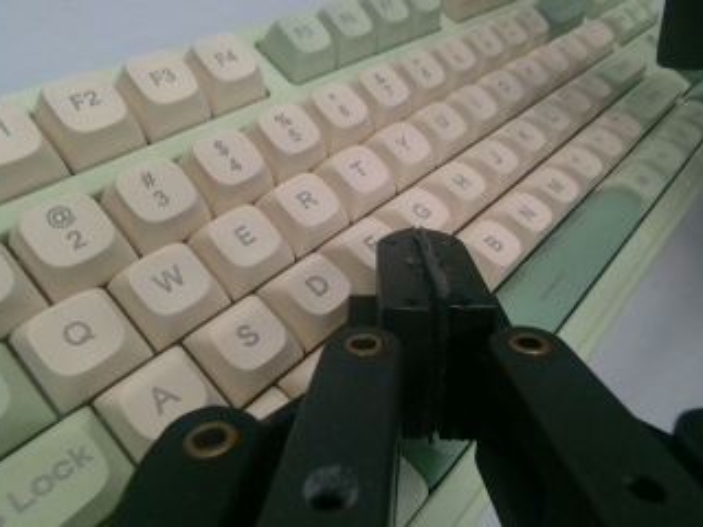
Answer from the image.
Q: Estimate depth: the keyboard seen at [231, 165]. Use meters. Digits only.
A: 0.113
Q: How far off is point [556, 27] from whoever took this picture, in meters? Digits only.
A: 0.201
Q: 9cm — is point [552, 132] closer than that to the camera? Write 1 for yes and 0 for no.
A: 0
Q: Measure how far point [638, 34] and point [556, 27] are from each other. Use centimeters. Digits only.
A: 6.6
